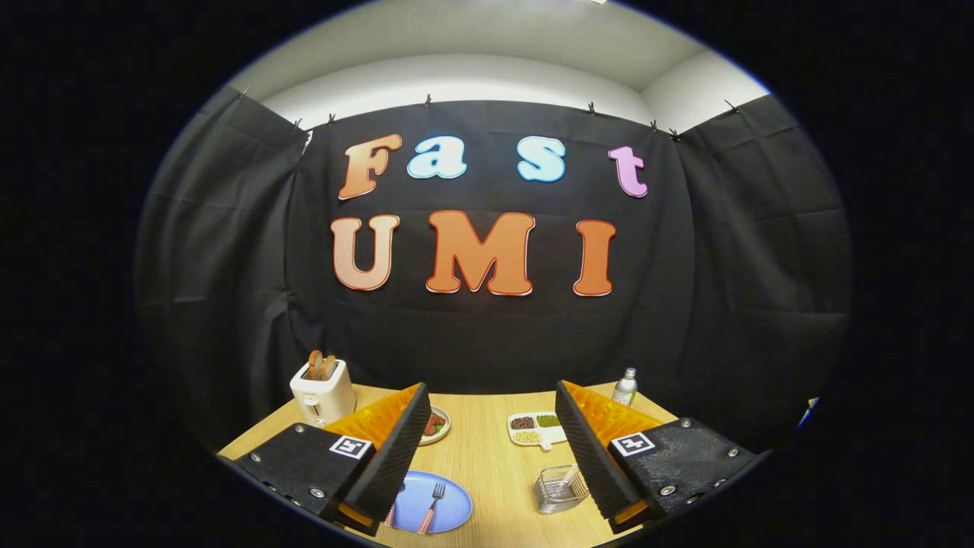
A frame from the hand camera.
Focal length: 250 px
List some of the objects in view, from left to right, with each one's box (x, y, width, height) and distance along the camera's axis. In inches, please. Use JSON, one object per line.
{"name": "white toaster", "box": [290, 359, 66, 68], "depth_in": 15.3}
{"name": "orange letter", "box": [331, 215, 68, 76], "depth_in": 31.2}
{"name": "orange letter", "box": [339, 134, 63, 65], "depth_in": 31.3}
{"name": "blue letter", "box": [407, 135, 60, 44], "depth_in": 31.5}
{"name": "orange letter", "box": [426, 210, 109, 86], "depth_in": 31.4}
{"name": "white divided tray", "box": [507, 412, 60, 39], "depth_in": 18.8}
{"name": "blue letter", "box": [517, 136, 49, 47], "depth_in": 32.1}
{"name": "orange letter", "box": [573, 220, 43, 76], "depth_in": 32.2}
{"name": "pink letter", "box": [608, 146, 40, 52], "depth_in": 33.0}
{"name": "clear bottle", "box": [612, 368, 26, 38], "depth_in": 18.7}

